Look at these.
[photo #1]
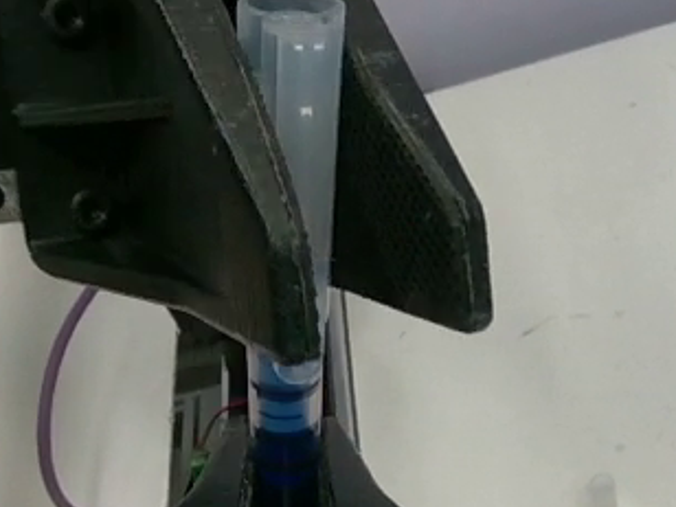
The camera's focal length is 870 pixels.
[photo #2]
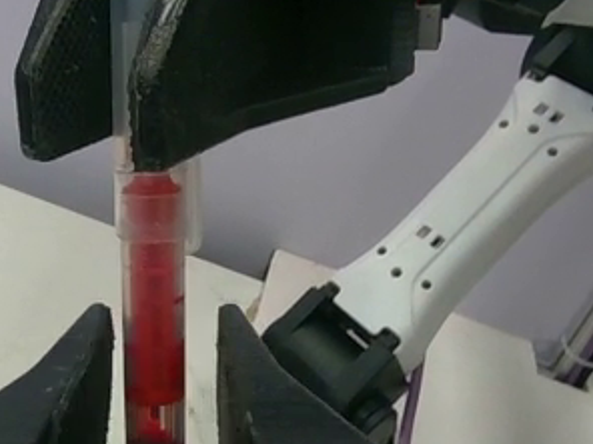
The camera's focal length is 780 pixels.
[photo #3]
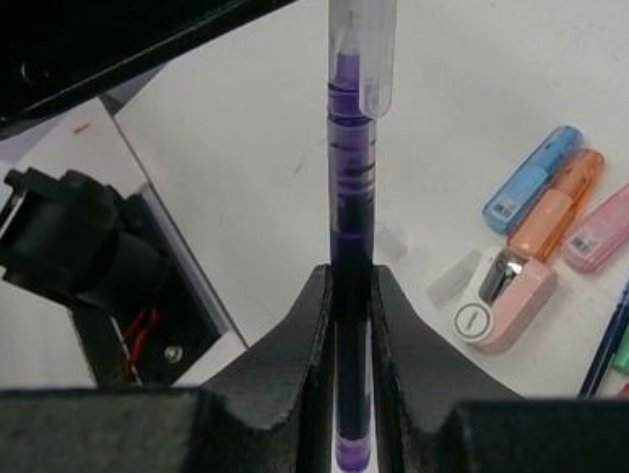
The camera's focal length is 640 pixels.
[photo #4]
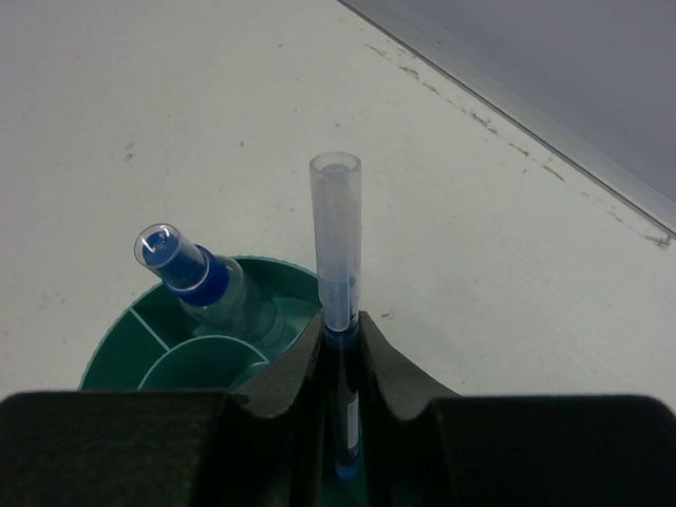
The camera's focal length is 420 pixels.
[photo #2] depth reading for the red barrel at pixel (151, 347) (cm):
11.5
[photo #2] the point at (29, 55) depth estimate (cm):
9.7
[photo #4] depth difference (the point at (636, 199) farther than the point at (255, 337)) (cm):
10.3
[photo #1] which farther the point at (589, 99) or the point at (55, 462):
point at (589, 99)
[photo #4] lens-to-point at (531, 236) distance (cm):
29.9
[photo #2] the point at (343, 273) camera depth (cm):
47.6
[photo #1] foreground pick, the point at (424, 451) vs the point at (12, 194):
point at (12, 194)
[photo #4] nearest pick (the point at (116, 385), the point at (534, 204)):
point at (116, 385)
